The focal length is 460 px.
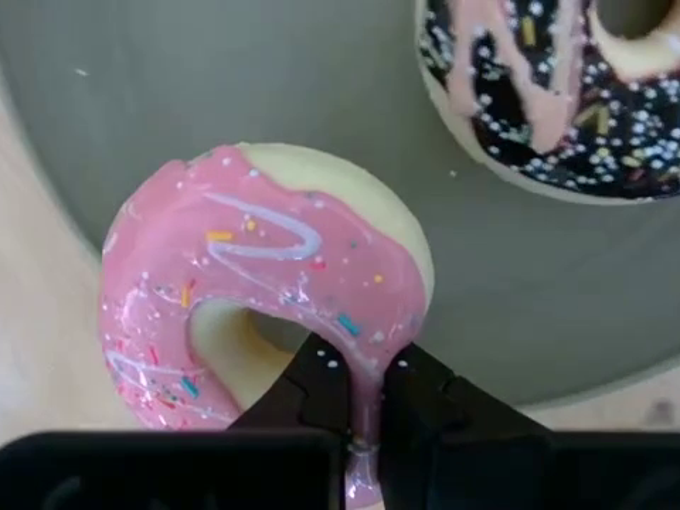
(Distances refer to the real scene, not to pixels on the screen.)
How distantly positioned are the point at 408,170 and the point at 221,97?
2.11 inches

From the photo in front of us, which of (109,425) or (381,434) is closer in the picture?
(381,434)

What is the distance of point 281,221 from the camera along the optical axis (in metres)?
0.09

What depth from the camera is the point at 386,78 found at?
0.11 m

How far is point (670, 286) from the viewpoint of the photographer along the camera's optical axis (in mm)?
120

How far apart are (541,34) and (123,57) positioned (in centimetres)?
10.0

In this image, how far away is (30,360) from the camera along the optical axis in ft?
0.59

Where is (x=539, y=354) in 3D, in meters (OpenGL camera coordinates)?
(0.055, -0.028, -0.131)

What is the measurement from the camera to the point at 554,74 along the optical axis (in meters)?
0.08

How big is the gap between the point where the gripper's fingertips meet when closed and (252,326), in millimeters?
26

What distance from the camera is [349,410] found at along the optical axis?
0.07 meters

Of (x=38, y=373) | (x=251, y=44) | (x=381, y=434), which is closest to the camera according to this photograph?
(x=381, y=434)

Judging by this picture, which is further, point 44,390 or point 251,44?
point 44,390

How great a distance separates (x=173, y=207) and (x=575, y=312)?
0.10 m

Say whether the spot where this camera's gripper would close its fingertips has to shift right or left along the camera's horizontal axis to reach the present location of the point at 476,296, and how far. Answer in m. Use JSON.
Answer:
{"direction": "right", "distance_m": 0.034}

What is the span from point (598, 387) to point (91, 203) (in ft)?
0.51

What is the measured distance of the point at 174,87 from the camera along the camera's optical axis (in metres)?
0.12

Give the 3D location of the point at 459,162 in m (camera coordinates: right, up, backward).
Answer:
(0.030, 0.024, -0.119)

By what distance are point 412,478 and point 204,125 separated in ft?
0.33

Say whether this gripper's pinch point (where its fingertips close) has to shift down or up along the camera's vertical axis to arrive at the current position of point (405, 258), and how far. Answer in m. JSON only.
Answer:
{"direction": "up", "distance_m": 0.018}

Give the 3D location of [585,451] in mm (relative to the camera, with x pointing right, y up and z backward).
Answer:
(19, -15, -36)

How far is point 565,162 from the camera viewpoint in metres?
0.09

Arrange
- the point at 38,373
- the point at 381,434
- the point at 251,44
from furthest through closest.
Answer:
the point at 38,373, the point at 251,44, the point at 381,434

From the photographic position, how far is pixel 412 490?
6.8cm

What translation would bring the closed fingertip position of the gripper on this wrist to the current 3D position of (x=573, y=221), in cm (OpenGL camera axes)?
(5.5, 2.7, -0.8)

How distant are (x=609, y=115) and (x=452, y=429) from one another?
0.06 m

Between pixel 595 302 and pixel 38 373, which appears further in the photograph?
pixel 38 373
